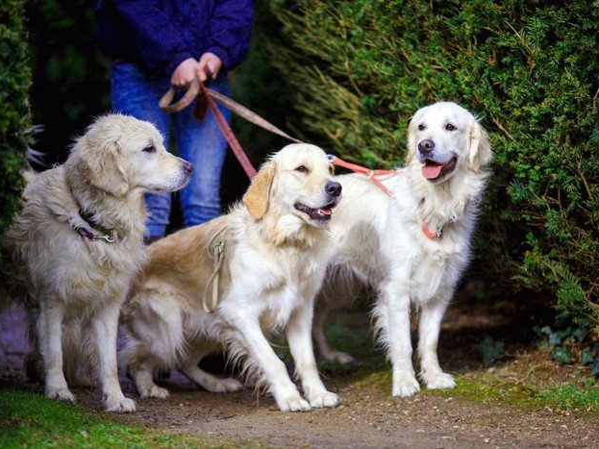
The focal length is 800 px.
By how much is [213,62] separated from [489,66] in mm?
1764

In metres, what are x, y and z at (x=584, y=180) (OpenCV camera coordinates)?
(1.56, -0.24, 4.37)

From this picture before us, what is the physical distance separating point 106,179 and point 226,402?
1.71m

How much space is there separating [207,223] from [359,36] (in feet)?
5.45

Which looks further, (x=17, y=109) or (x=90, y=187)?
(x=90, y=187)

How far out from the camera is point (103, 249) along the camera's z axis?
13.9 ft

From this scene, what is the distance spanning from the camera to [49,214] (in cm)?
421

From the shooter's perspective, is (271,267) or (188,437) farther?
(271,267)

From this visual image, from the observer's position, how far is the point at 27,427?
3.51 metres

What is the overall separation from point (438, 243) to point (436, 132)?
0.70 m

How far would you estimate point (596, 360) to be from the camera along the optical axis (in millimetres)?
5047

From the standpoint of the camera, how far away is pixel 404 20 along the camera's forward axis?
16.7 ft

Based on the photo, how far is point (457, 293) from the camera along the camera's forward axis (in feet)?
25.7

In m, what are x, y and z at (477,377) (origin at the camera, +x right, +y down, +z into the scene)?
(1.18, 1.01, 5.29)

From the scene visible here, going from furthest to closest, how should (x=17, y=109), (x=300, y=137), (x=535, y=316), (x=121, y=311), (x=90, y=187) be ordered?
1. (x=300, y=137)
2. (x=535, y=316)
3. (x=121, y=311)
4. (x=90, y=187)
5. (x=17, y=109)

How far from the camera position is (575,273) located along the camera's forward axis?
4880 mm

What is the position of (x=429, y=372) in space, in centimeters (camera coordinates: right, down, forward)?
(82, 94, 506)

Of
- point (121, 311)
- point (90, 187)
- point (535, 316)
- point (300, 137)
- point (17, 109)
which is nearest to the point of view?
point (17, 109)

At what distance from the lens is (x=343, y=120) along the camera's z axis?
20.5ft

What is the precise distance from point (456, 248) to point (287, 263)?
43.2 inches

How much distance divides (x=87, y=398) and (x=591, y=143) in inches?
124

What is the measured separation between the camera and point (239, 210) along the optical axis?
4.92 meters

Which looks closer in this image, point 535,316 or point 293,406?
point 293,406
